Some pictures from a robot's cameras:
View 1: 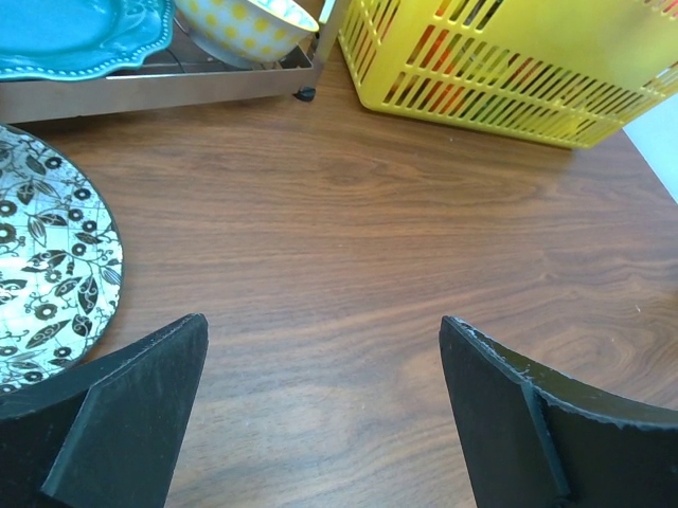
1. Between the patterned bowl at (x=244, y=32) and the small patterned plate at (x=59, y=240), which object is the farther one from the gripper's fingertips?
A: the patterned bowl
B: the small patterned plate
A: the patterned bowl
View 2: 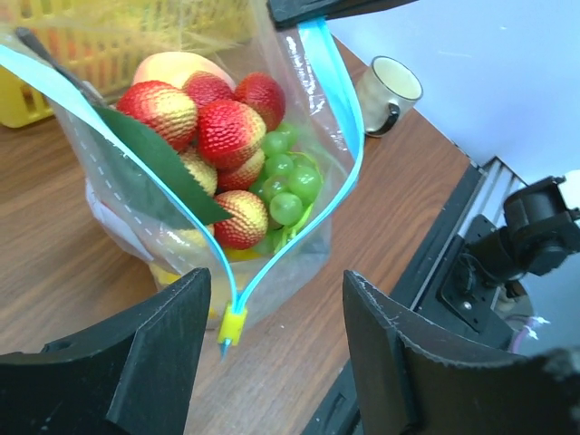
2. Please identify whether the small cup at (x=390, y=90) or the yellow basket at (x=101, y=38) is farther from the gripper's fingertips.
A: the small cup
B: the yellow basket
A: the small cup
